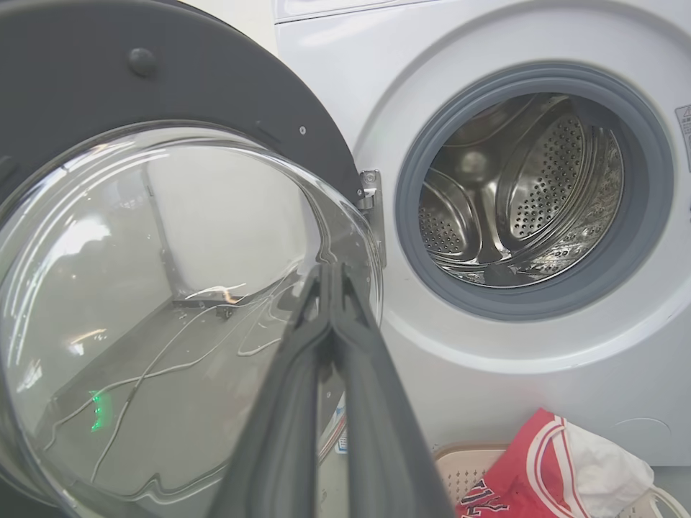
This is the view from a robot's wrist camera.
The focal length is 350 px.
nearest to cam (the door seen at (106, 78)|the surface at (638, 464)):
door seen at (106, 78)
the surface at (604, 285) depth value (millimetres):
480
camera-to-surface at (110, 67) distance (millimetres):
208
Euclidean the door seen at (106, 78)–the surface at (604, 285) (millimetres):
590
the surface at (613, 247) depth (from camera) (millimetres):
475
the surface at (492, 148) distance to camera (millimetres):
780
